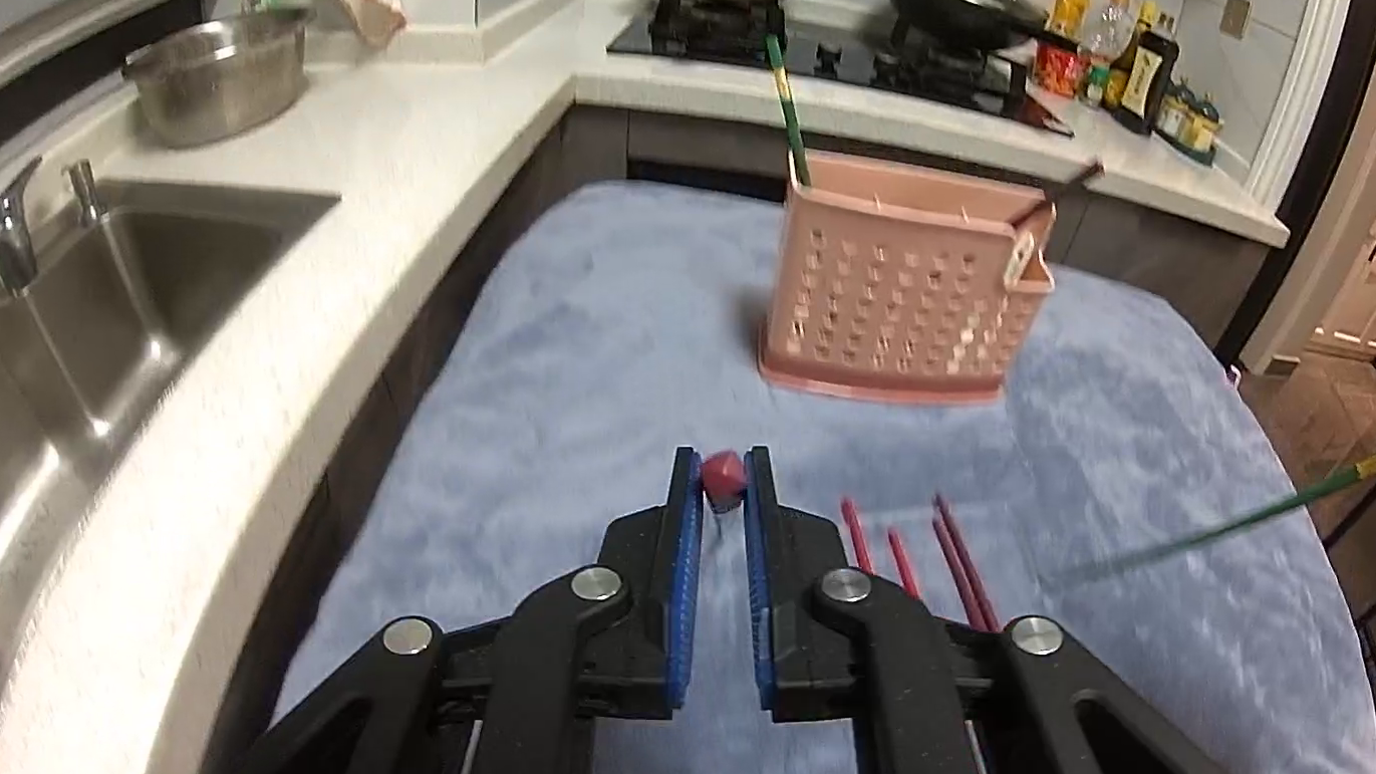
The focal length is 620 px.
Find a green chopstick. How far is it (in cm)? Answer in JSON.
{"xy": [1097, 573], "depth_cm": 30.1}
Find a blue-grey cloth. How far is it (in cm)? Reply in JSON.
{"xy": [606, 346], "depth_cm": 42.9}
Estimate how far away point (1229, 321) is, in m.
0.972
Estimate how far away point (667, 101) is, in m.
0.782
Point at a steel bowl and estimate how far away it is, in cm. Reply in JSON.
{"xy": [216, 79], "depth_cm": 47.0}
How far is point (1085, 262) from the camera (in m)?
0.913
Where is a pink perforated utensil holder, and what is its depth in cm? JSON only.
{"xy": [912, 292], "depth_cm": 36.8}
